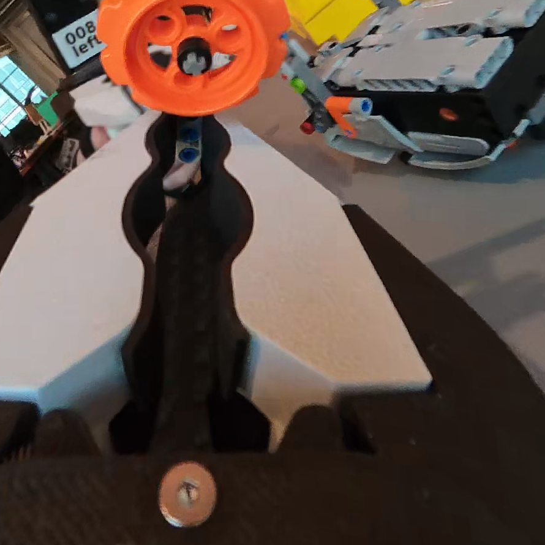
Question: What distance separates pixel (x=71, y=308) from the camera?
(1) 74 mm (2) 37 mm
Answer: 1

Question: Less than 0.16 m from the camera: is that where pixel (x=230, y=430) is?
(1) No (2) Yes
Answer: 1

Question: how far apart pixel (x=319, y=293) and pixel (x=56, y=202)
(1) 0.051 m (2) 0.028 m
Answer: 1

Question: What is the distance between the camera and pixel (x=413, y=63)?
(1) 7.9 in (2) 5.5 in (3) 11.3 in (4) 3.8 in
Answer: 1

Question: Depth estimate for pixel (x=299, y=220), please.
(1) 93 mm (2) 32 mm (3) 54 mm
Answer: 1

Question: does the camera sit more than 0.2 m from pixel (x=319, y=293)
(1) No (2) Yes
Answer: 1

